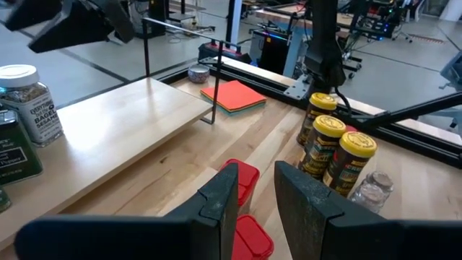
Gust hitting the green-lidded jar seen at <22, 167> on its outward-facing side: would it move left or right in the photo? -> right
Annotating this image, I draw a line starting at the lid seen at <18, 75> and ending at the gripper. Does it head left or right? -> right
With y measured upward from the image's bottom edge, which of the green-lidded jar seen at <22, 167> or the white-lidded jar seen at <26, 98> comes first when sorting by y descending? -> the white-lidded jar
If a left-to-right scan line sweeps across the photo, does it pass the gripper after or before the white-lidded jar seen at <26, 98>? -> after
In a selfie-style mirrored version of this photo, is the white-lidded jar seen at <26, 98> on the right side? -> yes
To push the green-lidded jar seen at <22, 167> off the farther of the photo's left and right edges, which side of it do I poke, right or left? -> left
